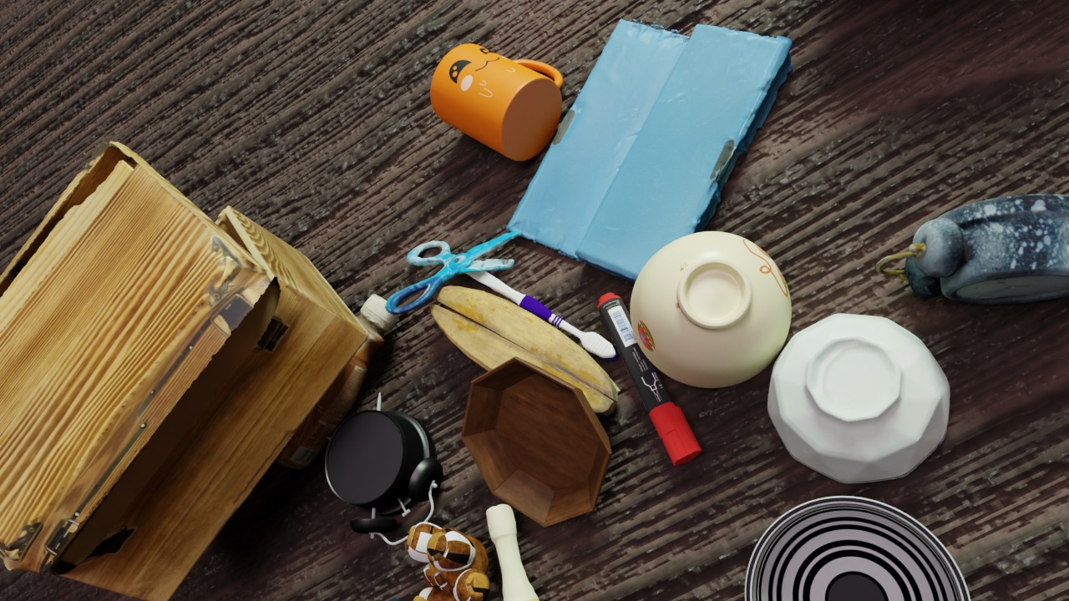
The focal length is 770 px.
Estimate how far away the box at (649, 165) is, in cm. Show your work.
Opposite edges: (718, 26), (588, 262)
True size ~ 22.9 cm
Size in pixels = sqrt((718 - 588)**2 + (262 - 26)**2) = 269 px
Depth = focal length * true size / size in pixels = 770 * 22.9 / 269 = 65.6 cm
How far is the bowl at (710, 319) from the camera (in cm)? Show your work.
Opposite edges: (629, 309), (791, 309)
True size ~ 11.4 cm
Size in pixels = 791 - 629 = 162 px
Depth = focal length * true size / size in pixels = 770 * 11.4 / 162 = 54.2 cm
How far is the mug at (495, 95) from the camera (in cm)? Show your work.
Opposite edges: (436, 66), (557, 126)
True size ~ 12.5 cm
Size in pixels = sqrt((557 - 436)**2 + (126 - 66)**2) = 135 px
Depth = focal length * true size / size in pixels = 770 * 12.5 / 135 = 71.3 cm
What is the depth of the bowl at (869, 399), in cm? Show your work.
Opposite edges: (767, 399), (950, 399)
True size ~ 12.1 cm
Size in pixels = 950 - 767 = 183 px
Depth = focal length * true size / size in pixels = 770 * 12.1 / 183 = 50.9 cm
